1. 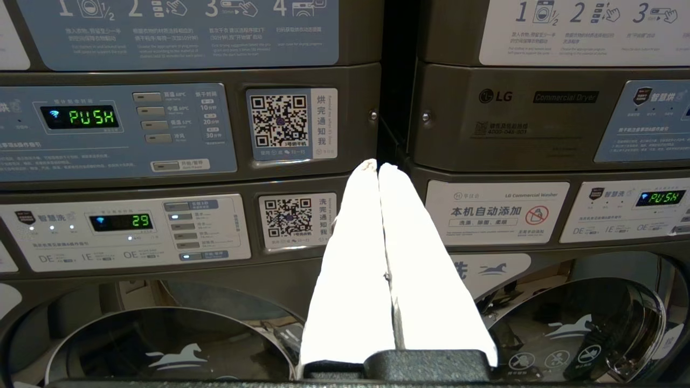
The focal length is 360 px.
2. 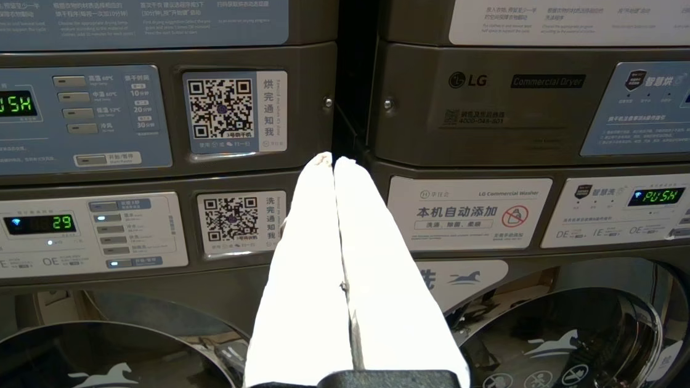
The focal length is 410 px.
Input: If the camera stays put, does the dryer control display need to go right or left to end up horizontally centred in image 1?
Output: Right
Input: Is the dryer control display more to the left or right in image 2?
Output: Right
